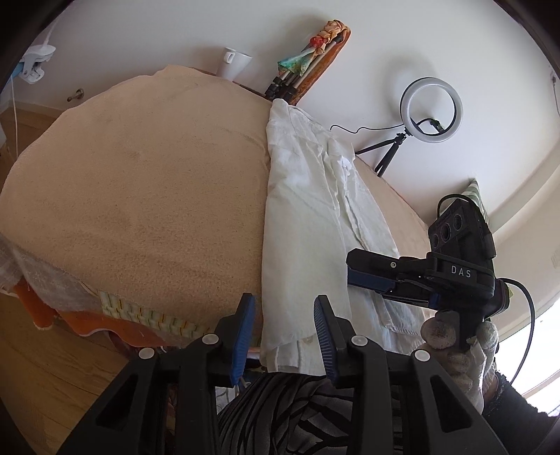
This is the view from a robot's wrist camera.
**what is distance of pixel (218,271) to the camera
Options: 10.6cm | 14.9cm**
14.9cm

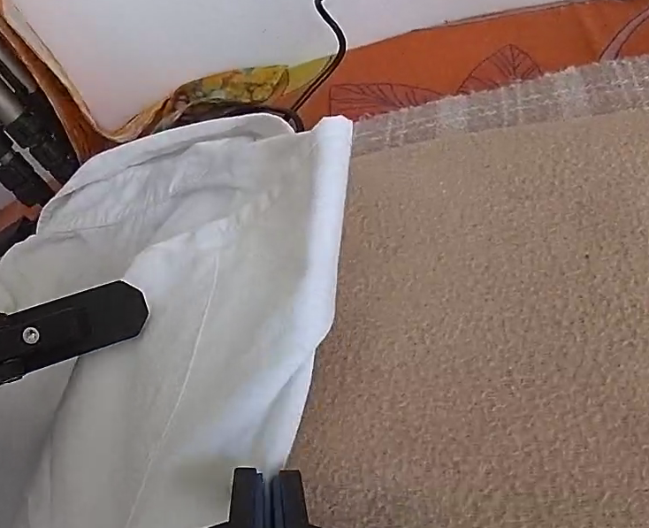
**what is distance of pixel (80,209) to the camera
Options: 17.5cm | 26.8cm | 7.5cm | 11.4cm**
26.8cm

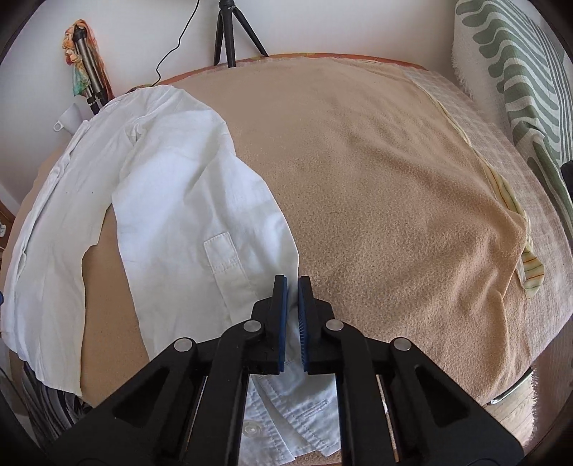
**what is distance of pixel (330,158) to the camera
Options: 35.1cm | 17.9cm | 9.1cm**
17.9cm

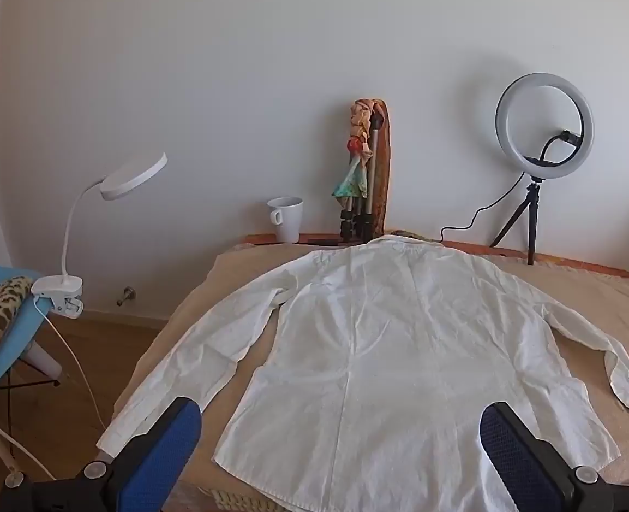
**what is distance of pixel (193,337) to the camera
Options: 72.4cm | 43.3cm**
43.3cm

